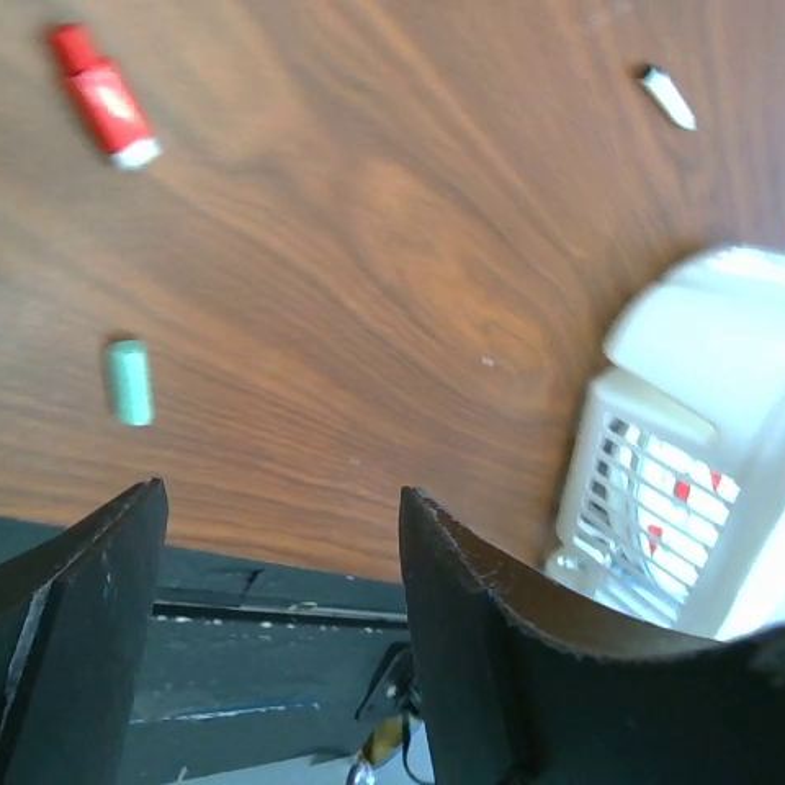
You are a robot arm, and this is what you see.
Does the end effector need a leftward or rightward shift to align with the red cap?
Left.

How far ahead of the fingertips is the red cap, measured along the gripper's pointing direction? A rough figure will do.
4 in.

